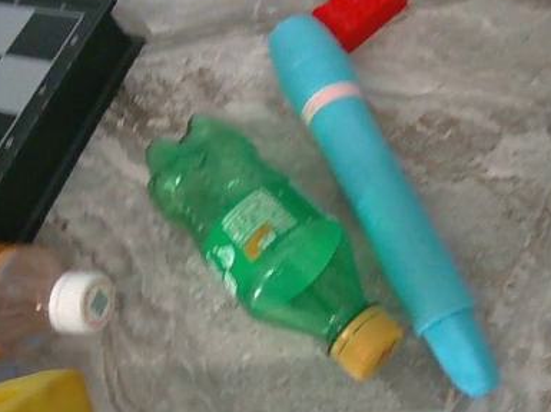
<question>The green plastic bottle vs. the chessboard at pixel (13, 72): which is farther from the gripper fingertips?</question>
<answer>the chessboard</answer>
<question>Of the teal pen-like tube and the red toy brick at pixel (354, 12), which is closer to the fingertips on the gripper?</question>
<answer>the teal pen-like tube</answer>
